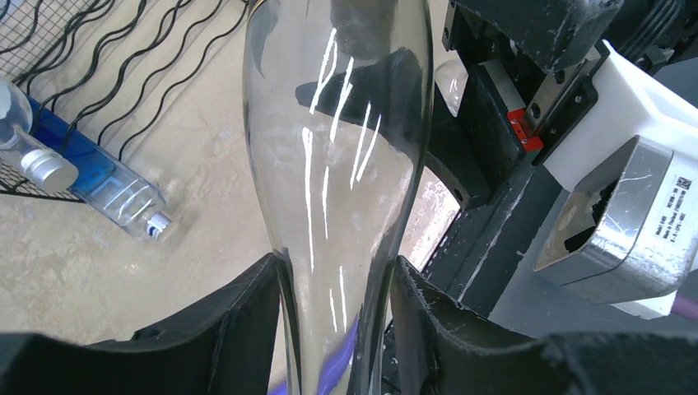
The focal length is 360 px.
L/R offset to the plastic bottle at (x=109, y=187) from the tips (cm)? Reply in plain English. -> To line the gripper up with the plastic bottle at (x=109, y=187), it needs to move 28.2 centimeters to the left.
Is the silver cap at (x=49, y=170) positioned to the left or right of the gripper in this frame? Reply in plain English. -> Relative to the gripper, the silver cap at (x=49, y=170) is on the left.
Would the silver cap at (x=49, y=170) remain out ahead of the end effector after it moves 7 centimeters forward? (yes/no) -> Yes
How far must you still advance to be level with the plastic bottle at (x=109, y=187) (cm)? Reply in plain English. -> The along-axis distance from the fingertips to the plastic bottle at (x=109, y=187) works out to 20.9 centimeters.
